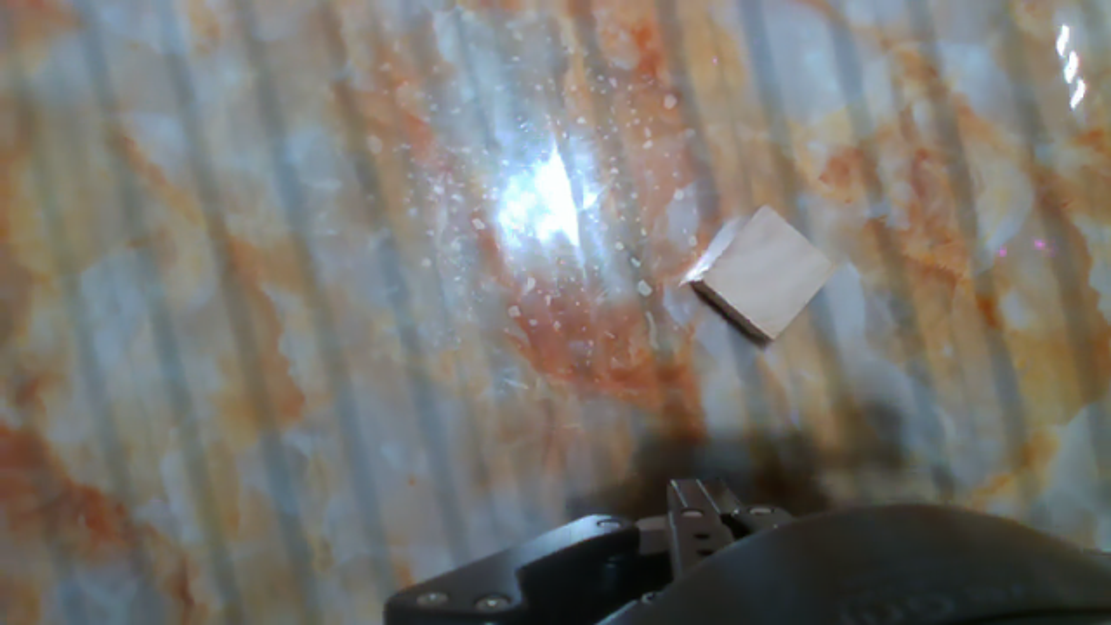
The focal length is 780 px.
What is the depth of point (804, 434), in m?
0.442
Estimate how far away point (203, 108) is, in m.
0.442
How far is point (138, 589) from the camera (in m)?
0.452
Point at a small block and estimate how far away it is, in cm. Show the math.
Position in the image: (769, 271)
Edge pixels: (730, 315), (801, 235)
Span in pixels = √((801 − 730)² + (315 − 235)²) = 107 px
True span ≈ 5.3 cm
Depth = focal length × true span ÷ span in pixels = 780 × 5.3 ÷ 107 = 38.6 cm
